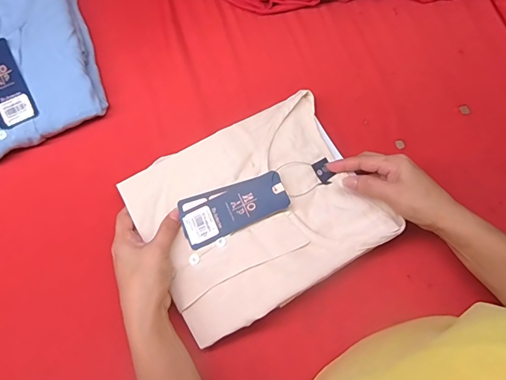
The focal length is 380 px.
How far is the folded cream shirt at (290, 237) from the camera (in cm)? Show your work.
Opposite edges: (191, 334), (402, 217)
True span: about 27.5 cm
Apparent span = sqrt((402 - 191)^2 + (334 - 217)^2) = 241 px
Depth = focal length * true span / apparent span = 380 * 27.5 / 241 = 43.4 cm
